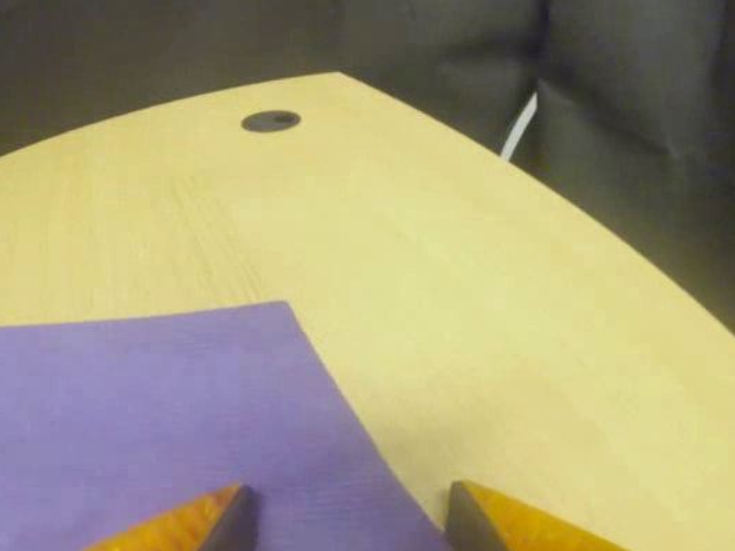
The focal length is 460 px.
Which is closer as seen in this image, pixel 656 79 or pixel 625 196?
pixel 656 79

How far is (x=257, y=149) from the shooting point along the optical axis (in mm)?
350

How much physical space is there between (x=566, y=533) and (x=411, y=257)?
17.4 centimetres

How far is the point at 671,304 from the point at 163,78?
562 mm

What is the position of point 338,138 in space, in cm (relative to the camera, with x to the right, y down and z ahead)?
(-2.4, -13.3, 36.5)

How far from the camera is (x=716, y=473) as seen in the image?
13.4cm

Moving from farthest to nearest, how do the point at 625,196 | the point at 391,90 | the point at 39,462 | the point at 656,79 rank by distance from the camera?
the point at 391,90
the point at 625,196
the point at 656,79
the point at 39,462

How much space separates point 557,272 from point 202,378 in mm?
191

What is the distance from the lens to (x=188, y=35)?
1.410ft

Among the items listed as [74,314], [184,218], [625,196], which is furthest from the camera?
[625,196]

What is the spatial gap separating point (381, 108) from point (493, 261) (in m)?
0.266

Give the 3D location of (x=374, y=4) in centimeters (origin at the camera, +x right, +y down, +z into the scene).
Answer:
(1.2, -39.0, 47.0)

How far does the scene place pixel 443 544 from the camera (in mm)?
122

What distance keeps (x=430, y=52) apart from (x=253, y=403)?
537mm

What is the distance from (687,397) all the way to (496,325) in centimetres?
10.6

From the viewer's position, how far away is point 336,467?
14.5cm

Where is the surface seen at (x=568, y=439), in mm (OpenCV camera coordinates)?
(81, 72, 154)

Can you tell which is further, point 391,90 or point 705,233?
point 391,90

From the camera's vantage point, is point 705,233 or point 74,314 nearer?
point 74,314

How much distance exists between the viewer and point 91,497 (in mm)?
123

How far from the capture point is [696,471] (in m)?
0.136

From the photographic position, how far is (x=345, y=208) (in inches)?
10.87

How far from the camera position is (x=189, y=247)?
0.244 meters
